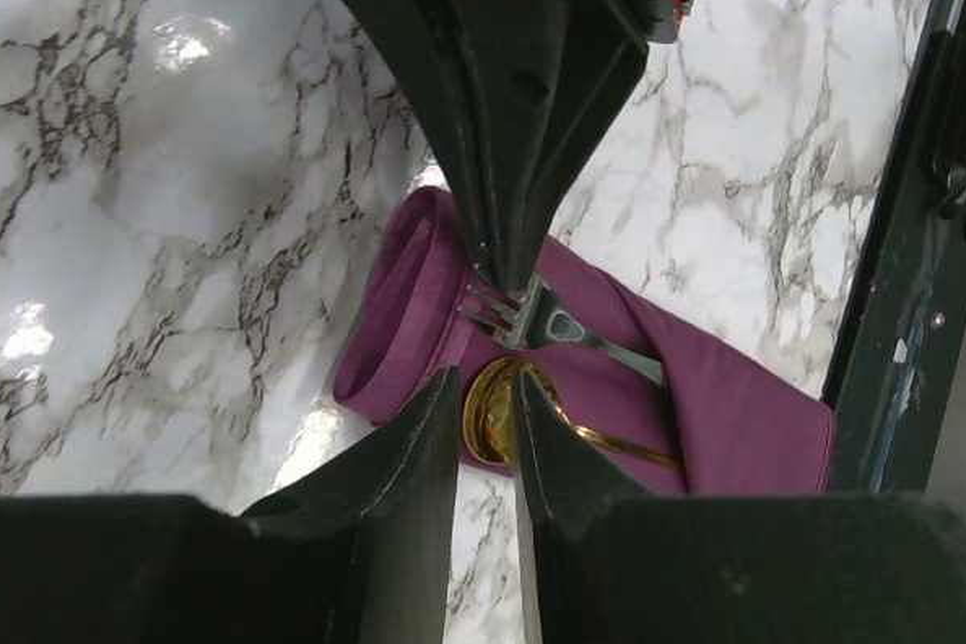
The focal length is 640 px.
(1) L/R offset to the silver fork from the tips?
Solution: 1.5 cm to the right
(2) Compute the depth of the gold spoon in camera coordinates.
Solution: 22.1 cm
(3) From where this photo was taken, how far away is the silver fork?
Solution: 21.6 cm
